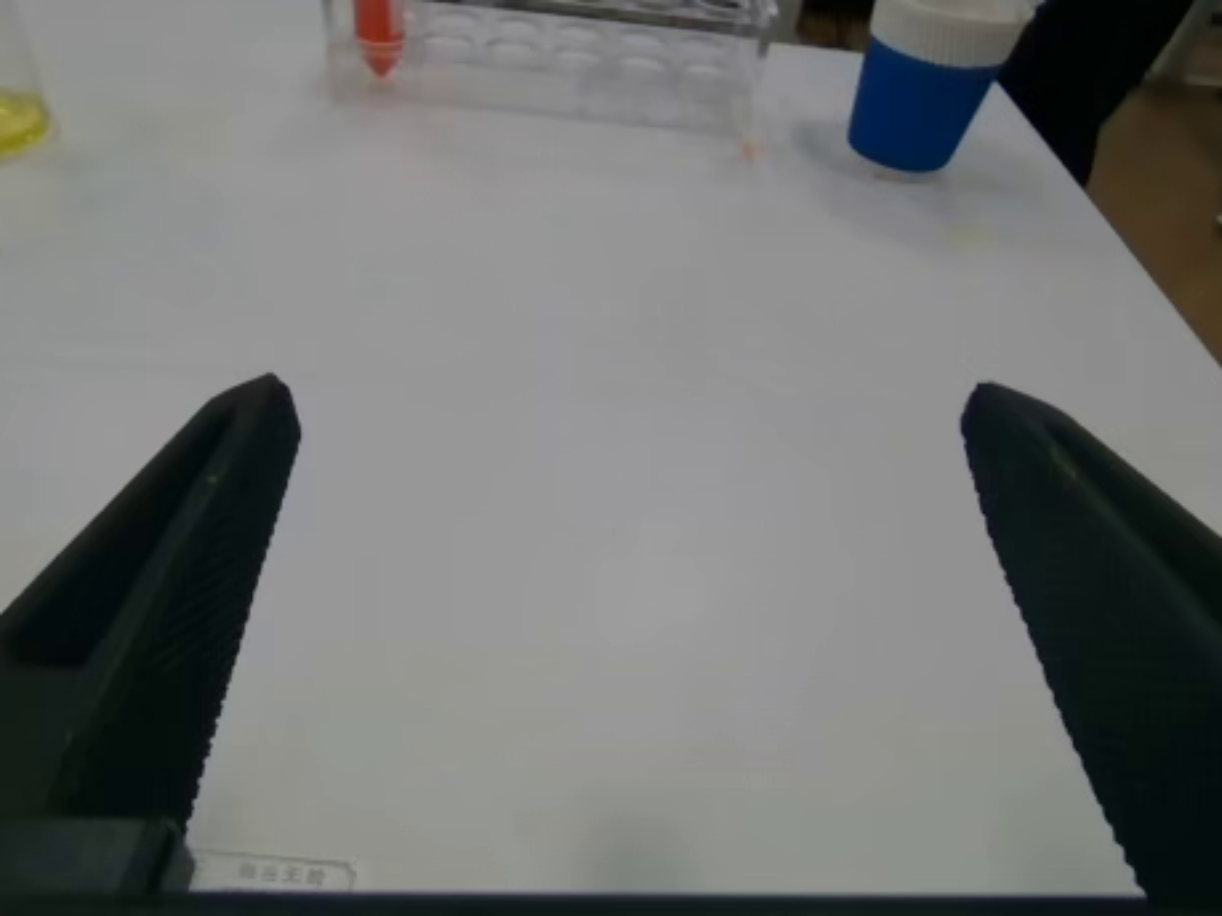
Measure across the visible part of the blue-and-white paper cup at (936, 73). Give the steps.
Physical size ~ 6.2 cm
Edge pixels: (865, 59), (988, 84)
Size in pixels = sqrt((988 - 865)**2 + (84 - 59)**2) = 126 px
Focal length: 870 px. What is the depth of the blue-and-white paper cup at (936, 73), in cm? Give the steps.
Distance = focal length * physical size / size in pixels = 870 * 6.2 / 126 = 42.8 cm
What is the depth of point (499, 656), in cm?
24.8
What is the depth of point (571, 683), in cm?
24.4
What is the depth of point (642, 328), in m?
0.364
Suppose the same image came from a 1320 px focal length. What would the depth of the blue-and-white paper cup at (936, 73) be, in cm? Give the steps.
Distance = focal length * physical size / size in pixels = 1320 * 6.2 / 126 = 65.0 cm
